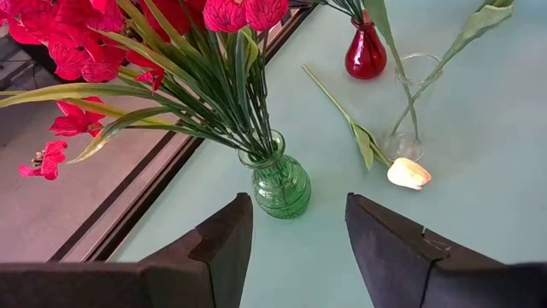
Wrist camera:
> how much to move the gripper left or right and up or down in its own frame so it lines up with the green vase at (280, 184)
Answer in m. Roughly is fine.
left: 0.01; down: 0.08
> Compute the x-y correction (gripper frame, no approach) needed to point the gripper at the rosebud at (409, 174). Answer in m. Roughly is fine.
right: 0.15; down: 0.08
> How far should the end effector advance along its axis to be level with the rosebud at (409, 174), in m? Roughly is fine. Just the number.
0.22
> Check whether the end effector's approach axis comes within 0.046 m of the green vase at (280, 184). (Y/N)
N
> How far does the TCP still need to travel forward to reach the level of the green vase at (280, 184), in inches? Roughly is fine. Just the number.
7
